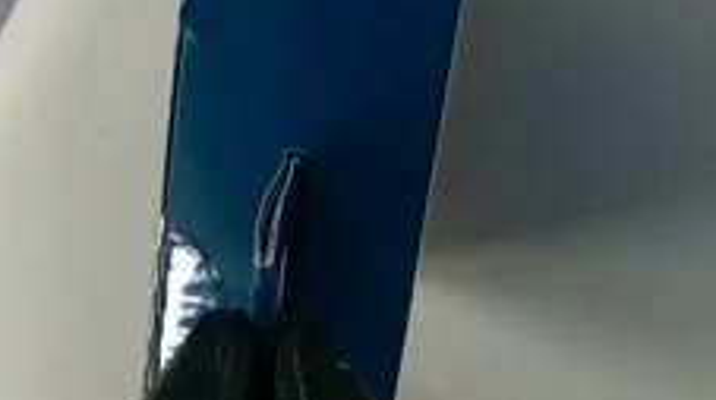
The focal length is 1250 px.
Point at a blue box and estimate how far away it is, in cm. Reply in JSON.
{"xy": [323, 92], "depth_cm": 14.8}
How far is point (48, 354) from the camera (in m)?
0.548
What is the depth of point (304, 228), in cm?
15.1
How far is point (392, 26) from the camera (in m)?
0.145
